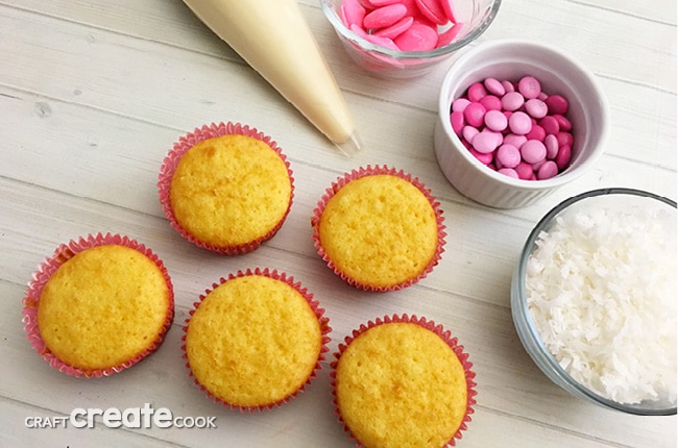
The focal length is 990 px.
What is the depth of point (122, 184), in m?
0.523
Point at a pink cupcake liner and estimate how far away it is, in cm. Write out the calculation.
Location: (52, 269)
Opposite edges: (30, 344), (150, 250)
Size in the image = sqrt((150 - 30)^2 + (344 - 250)^2) = 152 px
True size ≈ 7.4 cm
Depth = focal length * true size / size in the image = 990 * 7.4 / 152 = 48.2 cm
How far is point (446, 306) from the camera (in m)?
0.507
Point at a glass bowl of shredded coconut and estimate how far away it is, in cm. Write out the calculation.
Location: (603, 299)
Opposite edges: (592, 191), (618, 409)
Size in the image = sqrt((618 - 592)^2 + (409 - 191)^2) = 220 px
True size ≈ 10.4 cm
Depth = focal length * true size / size in the image = 990 * 10.4 / 220 = 46.8 cm
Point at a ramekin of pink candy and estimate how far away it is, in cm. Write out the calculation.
Location: (517, 123)
Opposite edges: (436, 156), (601, 90)
Size in the image = sqrt((601 - 436)^2 + (156 - 90)^2) = 178 px
True size ≈ 9.2 cm
Depth = focal length * true size / size in the image = 990 * 9.2 / 178 = 51.2 cm
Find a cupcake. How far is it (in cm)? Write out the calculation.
Location: (98, 305)
Opposite edges: (31, 342), (166, 270)
Size in the image = sqrt((166 - 31)^2 + (342 - 270)^2) = 153 px
True size ≈ 7.2 cm
Depth = focal length * true size / size in the image = 990 * 7.2 / 153 = 46.6 cm
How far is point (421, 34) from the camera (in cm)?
52.8
